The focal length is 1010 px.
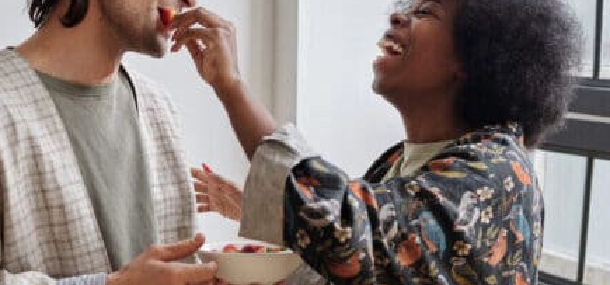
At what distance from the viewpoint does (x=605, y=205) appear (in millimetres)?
2607

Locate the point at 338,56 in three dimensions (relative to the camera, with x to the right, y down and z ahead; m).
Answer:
(0.09, -0.23, 2.74)

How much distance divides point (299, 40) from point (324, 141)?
0.29m

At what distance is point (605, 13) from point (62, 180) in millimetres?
1728

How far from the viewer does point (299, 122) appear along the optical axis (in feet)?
8.82

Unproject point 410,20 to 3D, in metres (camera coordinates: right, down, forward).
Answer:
(0.18, -0.20, 1.68)

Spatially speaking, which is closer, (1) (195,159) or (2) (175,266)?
(2) (175,266)

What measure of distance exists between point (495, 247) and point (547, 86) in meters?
0.35

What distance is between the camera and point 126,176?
55.0 inches

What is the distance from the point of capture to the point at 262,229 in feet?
4.15

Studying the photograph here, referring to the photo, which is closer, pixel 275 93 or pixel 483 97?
pixel 483 97

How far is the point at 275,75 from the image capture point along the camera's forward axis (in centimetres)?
274

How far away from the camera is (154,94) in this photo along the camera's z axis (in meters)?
1.52

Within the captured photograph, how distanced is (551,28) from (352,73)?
3.95 ft

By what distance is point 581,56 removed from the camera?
66.1 inches

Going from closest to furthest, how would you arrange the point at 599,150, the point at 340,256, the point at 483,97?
the point at 340,256 < the point at 483,97 < the point at 599,150

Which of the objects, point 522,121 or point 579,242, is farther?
point 579,242

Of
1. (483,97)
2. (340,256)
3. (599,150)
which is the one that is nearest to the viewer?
(340,256)

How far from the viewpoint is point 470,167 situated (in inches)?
54.4

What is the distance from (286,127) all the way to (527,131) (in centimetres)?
49

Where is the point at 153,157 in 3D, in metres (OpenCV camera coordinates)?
(-0.22, 0.02, 1.47)

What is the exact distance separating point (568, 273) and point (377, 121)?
662 millimetres

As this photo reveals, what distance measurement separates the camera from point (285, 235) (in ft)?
4.09
